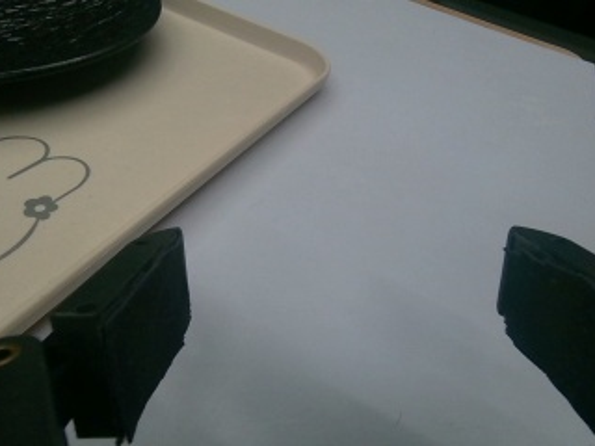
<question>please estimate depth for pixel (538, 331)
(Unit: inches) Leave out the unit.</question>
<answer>3.2</answer>
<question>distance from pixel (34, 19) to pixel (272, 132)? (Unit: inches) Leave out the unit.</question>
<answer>6.0</answer>
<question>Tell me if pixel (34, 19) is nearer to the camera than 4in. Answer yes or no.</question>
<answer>no</answer>
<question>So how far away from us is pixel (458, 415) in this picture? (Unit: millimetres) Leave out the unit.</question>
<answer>127</answer>
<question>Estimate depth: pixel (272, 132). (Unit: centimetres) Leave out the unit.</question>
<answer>21.2</answer>
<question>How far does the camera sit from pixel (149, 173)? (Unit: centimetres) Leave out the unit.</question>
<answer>17.4</answer>
